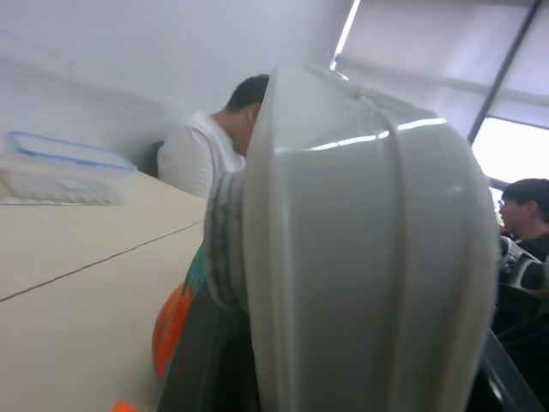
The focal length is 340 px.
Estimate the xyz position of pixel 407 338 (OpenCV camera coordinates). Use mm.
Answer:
(23, 22, 57)

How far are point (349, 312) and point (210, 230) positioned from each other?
1.12 inches

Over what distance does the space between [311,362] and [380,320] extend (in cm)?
1.4

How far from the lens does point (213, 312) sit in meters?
0.064

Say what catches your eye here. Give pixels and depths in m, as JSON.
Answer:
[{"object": "white shirt", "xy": [202, 150], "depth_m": 0.955}]

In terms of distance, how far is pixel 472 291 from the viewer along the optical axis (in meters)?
0.058

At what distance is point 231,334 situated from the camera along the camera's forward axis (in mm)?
62

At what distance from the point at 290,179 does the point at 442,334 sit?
3.8 cm

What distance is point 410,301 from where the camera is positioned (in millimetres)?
56

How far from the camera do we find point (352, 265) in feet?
0.181

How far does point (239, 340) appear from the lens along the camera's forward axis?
62mm

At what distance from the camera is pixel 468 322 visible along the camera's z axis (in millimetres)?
58

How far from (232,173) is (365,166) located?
2.5cm

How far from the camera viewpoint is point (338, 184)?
5.8 centimetres

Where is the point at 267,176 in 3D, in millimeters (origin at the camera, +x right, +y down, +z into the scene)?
(-1, -5, 57)
